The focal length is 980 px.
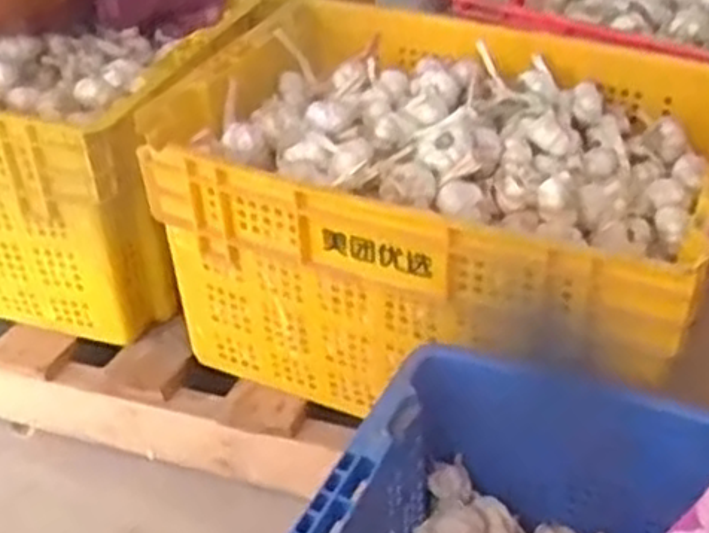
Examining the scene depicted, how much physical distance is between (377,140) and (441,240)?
0.694 feet

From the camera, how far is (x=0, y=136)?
1021mm

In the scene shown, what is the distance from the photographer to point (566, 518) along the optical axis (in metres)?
0.899

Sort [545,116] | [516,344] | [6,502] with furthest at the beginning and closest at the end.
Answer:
[6,502]
[545,116]
[516,344]

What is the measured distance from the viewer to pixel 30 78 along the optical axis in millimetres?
1157

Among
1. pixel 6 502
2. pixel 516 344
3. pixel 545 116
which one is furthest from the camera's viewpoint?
pixel 6 502

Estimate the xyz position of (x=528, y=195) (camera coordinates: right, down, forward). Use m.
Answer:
(0.158, -0.064, 0.898)

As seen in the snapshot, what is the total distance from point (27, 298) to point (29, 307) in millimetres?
12

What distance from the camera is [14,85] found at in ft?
3.680

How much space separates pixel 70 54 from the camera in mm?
1152

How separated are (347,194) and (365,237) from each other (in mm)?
43

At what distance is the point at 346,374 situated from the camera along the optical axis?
3.382 feet

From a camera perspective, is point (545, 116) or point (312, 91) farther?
point (312, 91)

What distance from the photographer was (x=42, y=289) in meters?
1.156

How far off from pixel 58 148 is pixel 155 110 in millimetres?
105

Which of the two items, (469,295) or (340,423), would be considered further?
(340,423)

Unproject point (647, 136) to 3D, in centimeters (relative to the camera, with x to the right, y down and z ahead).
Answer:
(30.5, -13.6, 102.7)

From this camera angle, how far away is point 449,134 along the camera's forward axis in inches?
37.14

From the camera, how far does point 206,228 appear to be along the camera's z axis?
3.208 ft

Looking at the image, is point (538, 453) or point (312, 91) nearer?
point (538, 453)

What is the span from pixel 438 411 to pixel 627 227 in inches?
9.44

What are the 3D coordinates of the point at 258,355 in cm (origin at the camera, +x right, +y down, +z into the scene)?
(-10.5, 9.7, 107.9)

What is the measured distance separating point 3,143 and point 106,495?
40.7cm
